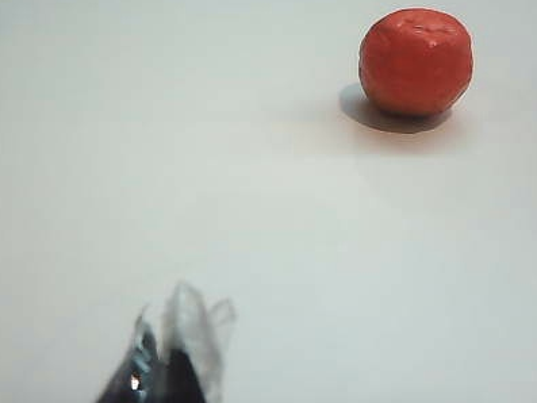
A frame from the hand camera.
Is the gap between the fingertips and the orange located at (415, 62) smaller than 57 centimeters?
Answer:
yes
